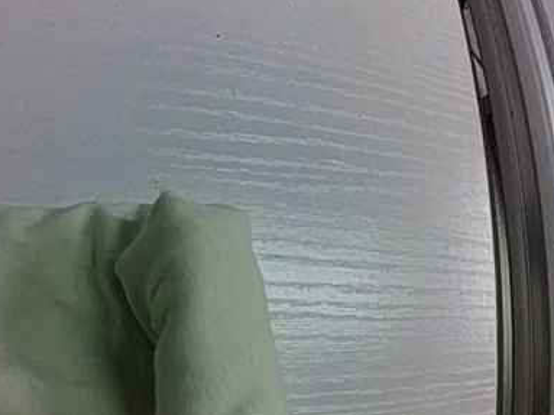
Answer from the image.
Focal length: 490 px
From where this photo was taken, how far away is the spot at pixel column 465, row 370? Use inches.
Looks like 5.5 in.
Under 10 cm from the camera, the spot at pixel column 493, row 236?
nope
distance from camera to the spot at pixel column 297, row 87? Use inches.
Somewhere near 5.3 in.
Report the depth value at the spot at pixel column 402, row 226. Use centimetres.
14.0 cm, roughly.
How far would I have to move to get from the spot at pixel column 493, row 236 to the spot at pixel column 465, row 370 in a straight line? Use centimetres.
It's about 4.7 cm.
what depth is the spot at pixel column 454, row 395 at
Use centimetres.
Roughly 13.5 cm from the viewpoint.
